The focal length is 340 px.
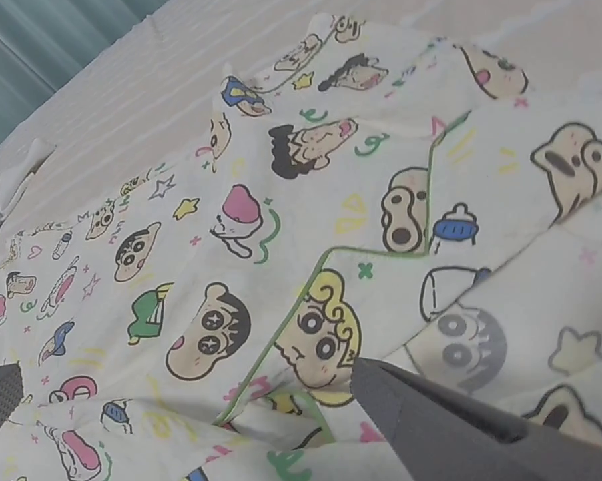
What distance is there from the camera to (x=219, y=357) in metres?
0.165

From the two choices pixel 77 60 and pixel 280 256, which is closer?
pixel 280 256

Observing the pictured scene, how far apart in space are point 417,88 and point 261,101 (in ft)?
0.406

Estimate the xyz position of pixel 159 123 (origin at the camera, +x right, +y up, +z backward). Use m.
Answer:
(-0.162, 0.140, -0.370)

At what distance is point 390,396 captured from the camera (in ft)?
0.279

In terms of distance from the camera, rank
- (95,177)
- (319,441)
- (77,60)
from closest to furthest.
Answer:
1. (319,441)
2. (95,177)
3. (77,60)

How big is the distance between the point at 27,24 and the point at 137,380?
1646 millimetres

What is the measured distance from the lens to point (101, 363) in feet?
0.655

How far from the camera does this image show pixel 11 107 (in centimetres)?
119.3

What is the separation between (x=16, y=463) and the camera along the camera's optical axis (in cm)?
16.3

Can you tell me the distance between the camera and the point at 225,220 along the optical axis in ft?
0.640

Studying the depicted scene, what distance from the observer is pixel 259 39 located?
374mm

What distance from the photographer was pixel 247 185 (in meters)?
0.204

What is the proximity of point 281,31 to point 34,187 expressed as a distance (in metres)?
0.495

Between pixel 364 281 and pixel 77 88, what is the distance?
3.578 feet

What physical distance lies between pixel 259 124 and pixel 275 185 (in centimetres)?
5.5

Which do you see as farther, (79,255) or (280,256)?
(79,255)

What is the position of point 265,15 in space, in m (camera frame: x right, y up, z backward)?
(-0.029, 0.297, -0.408)

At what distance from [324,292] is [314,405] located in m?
0.050

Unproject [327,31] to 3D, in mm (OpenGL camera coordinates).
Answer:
(35, 187, -291)

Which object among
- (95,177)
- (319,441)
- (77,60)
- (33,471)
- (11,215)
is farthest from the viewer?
(77,60)

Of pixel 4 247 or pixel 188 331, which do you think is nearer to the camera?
pixel 188 331

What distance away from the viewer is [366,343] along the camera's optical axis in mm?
147
